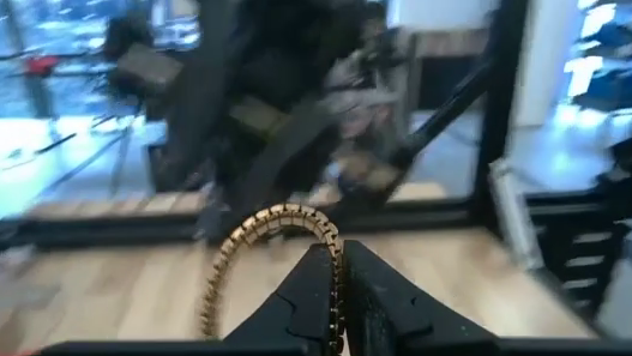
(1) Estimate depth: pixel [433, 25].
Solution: Depth: 358.7 cm.
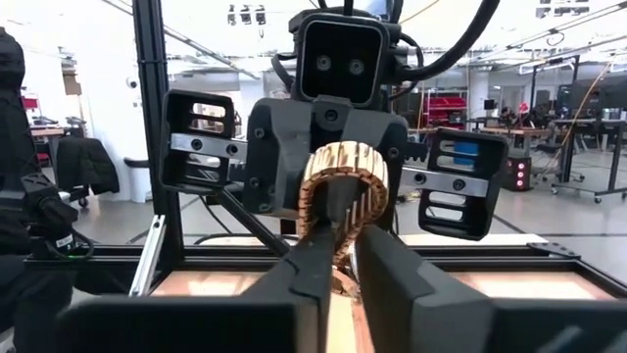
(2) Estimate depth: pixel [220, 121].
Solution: Depth: 18.3 cm.
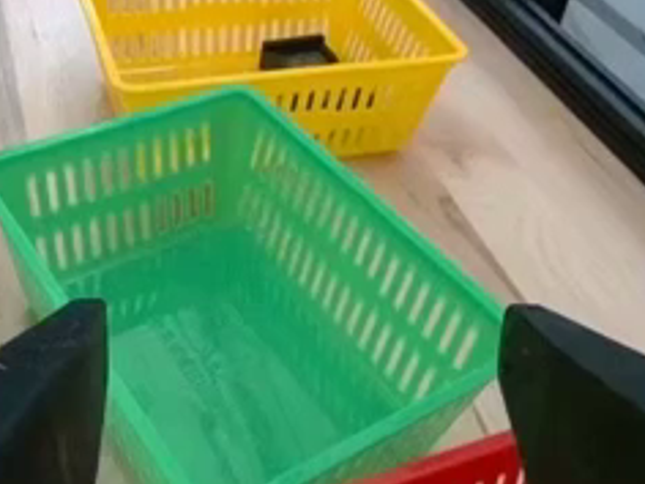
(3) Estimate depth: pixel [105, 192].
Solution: Depth: 31.9 cm.
